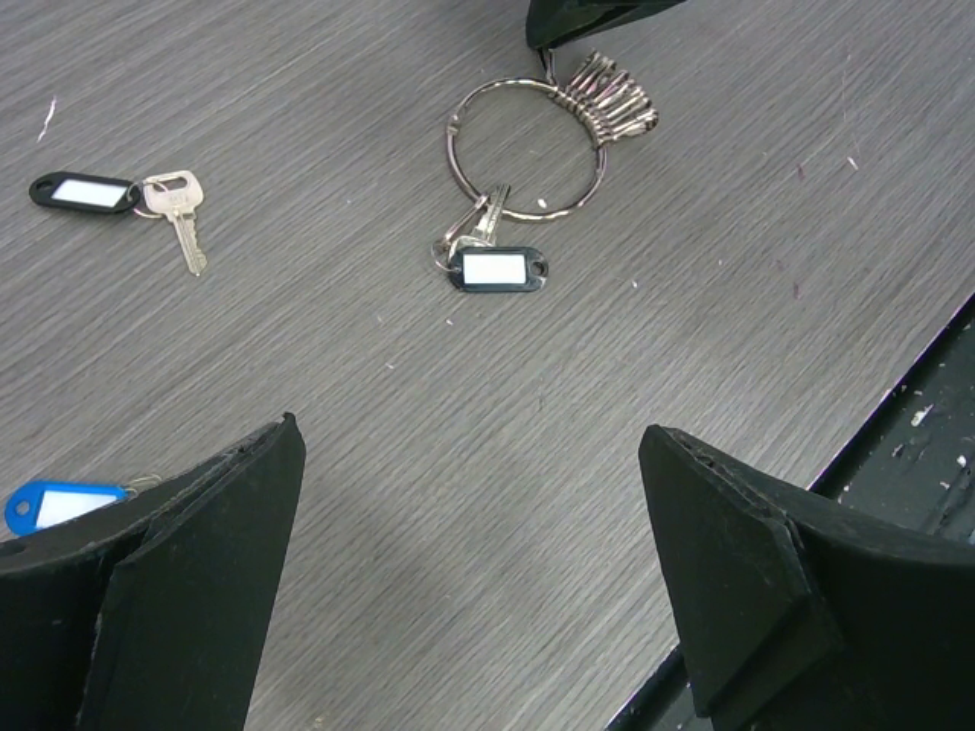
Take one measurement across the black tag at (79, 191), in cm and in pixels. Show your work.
Real size ≈ 4.9 cm
Opposite edges: (31, 185), (138, 200)
Apparent size = √((138 - 31)² + (200 - 185)²) = 108 px
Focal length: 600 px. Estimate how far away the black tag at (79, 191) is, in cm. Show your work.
Distance = focal length · real size / apparent size = 600 · 4.9 / 108 = 27.2 cm
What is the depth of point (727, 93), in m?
0.337
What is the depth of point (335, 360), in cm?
26.7
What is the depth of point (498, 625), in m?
0.246
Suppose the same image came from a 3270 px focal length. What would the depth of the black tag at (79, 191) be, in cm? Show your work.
Distance = focal length · real size / apparent size = 3270 · 4.9 / 108 = 148.4 cm
